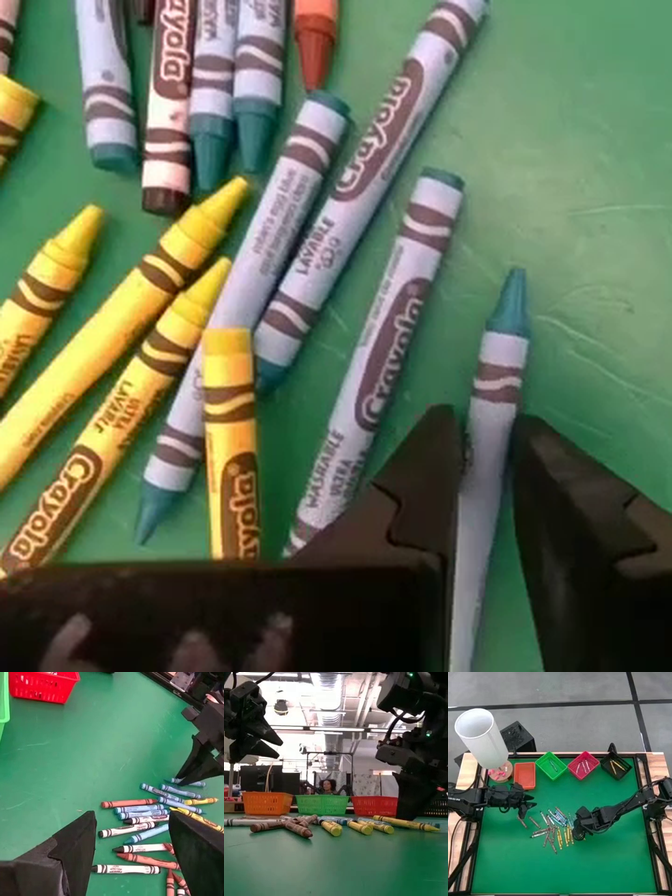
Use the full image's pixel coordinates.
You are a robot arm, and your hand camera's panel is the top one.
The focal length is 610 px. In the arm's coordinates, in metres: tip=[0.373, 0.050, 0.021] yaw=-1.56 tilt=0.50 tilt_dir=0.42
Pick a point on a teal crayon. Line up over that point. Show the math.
Teal crayon: pixel (493, 403)
Going straight down, the gripper lands at: (486, 441)
Error right in the picture ≈ 0.001 m
Error up in the picture ≈ 0.007 m
Picture right, in the arm's axes = (cos(yaw), sin(yaw)) = (cos(-1.56), sin(-1.56)) = (0.011, -1.000)
Picture up, in the arm's axes = (-sin(yaw), cos(yaw)) = (1.000, 0.011)
Move = error right × picture right + error up × picture up = 0.001 × (0.011, -1.000) + 0.007 × (1.000, 0.011) = (0.007, -0.001) m
New position = tip + move = (0.373, 0.050) + (0.007, -0.001) = (0.380, 0.049) m
Length of the move = √(0.007² + (-0.001)²) = 0.007 m
Lined up before the move (within 0.02 m)? 0.007 < 0.02, so yes
